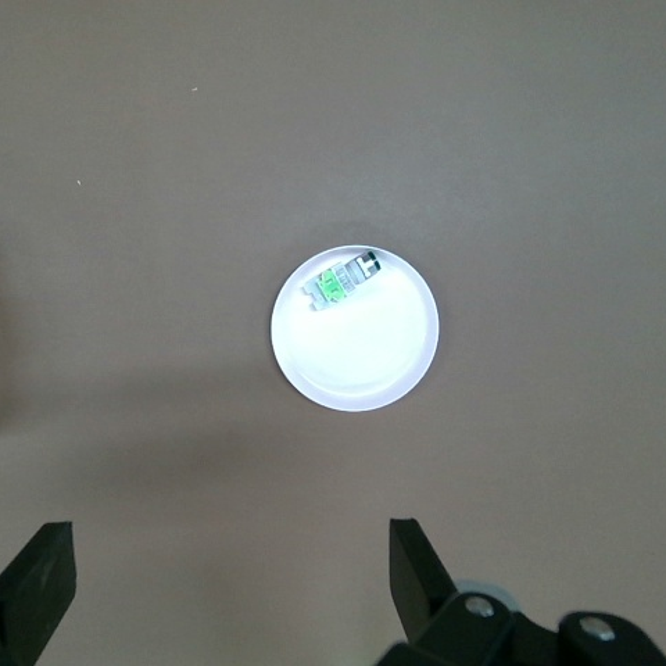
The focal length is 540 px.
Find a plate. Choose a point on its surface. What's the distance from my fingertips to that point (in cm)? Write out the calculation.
Where the fingertips would meet: pixel (231, 530), depth ≈ 16.4 cm
Plate: pixel (354, 354), depth ≈ 61.1 cm
Forward = object depth − fingertip depth = 61.1 − 16.4 = 44.7 cm
Right of the fingertips ≈ 11.0 cm
Down from the fingertips ≈ -3.8 cm
Total distance = √(forward² + right² + down²) = √(44.7² + 11.0² + (-3.8)²) = 46.2 cm
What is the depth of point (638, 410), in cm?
60.1
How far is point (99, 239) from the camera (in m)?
0.611
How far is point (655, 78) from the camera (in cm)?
56.3
